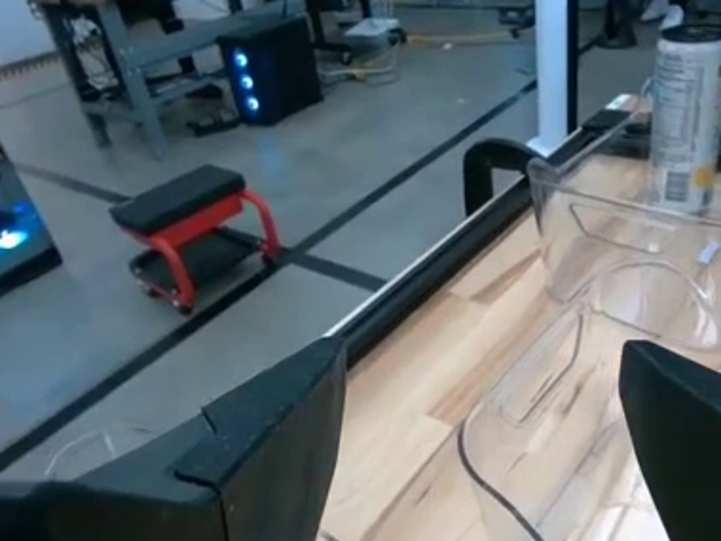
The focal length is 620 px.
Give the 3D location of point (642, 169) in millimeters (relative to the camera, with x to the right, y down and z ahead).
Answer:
(296, -106, 614)

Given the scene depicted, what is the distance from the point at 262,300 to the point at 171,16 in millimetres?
2361

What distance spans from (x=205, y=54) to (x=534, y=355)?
415.9 cm

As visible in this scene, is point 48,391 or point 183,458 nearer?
point 183,458

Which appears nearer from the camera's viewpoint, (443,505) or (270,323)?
(443,505)

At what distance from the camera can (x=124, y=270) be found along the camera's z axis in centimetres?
245.1

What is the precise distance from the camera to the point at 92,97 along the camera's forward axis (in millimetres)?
3622

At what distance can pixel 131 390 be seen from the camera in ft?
6.02

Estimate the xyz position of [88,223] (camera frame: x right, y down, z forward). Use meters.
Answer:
(-1.198, -0.212, 2.872)

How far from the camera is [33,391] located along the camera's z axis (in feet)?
6.29

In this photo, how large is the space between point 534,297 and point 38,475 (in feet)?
5.10

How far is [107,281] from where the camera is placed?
93.96 inches

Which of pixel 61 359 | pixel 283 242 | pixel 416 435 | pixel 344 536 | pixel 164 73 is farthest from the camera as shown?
pixel 164 73

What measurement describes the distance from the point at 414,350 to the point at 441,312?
4.8 cm

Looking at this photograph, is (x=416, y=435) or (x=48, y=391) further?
(x=48, y=391)

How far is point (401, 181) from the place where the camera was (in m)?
2.70

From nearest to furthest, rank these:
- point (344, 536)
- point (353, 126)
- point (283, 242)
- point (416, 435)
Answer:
point (344, 536), point (416, 435), point (283, 242), point (353, 126)

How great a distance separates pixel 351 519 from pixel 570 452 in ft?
0.44

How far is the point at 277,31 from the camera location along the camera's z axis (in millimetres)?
3571

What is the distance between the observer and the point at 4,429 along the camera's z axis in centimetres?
180.1

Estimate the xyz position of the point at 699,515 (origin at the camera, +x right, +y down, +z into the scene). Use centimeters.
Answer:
(4.5, 3.3, 7.7)

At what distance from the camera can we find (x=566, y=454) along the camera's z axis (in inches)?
14.02

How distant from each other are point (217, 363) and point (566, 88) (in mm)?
1720
